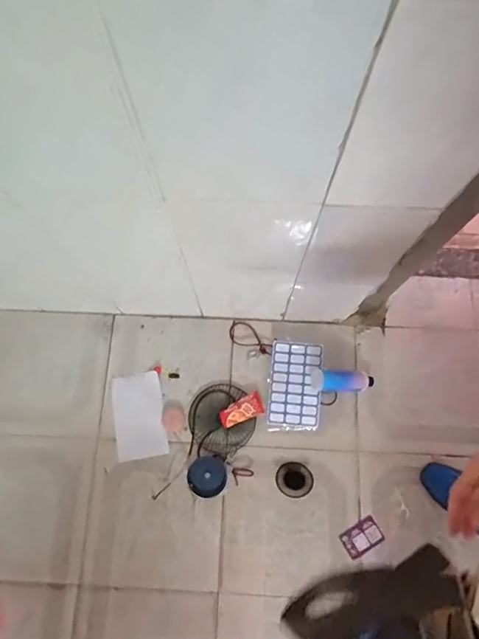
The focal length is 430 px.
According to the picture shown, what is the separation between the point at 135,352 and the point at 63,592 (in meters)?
0.527

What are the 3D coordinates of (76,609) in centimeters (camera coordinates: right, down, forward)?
(-34.4, 61.0, 90.0)

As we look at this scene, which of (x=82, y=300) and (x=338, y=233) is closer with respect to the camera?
(x=338, y=233)

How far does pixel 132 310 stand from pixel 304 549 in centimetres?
66.4

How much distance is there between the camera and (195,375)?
1.029 metres

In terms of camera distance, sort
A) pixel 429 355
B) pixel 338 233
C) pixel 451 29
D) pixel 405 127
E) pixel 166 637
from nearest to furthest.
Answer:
pixel 451 29 < pixel 405 127 < pixel 338 233 < pixel 166 637 < pixel 429 355

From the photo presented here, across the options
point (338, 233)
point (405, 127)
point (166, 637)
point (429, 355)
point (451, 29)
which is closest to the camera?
point (451, 29)

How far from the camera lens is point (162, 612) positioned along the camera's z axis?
2.956 ft

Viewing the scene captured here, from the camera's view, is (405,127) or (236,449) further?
(236,449)

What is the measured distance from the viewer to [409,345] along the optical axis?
1031 mm

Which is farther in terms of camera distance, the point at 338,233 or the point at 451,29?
the point at 338,233

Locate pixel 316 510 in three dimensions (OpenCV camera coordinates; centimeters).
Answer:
(16.8, 41.6, 93.3)

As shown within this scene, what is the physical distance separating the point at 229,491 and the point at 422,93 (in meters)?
0.827

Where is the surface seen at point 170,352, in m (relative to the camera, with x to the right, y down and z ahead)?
(-0.167, 0.080, 1.036)

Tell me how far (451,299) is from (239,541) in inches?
29.89

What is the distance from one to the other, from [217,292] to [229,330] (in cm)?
10.3

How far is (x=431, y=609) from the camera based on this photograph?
1.168 ft

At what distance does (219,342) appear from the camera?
1.043 meters

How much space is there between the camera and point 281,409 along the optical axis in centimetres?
98.7

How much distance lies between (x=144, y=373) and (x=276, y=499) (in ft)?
1.362

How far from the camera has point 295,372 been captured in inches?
39.20

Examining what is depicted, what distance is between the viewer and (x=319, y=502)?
0.936 m

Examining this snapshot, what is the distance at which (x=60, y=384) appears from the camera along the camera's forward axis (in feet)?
3.397
